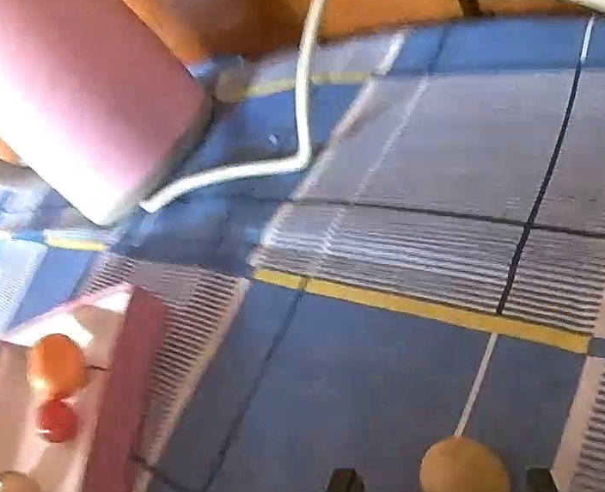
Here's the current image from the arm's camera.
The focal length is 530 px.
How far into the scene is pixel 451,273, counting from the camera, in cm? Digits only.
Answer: 20.4
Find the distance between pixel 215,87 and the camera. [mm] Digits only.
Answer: 447
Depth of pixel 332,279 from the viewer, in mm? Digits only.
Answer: 234
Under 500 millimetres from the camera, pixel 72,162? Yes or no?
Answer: yes
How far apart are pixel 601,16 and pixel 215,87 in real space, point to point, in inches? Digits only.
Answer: 12.2
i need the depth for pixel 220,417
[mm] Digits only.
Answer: 221
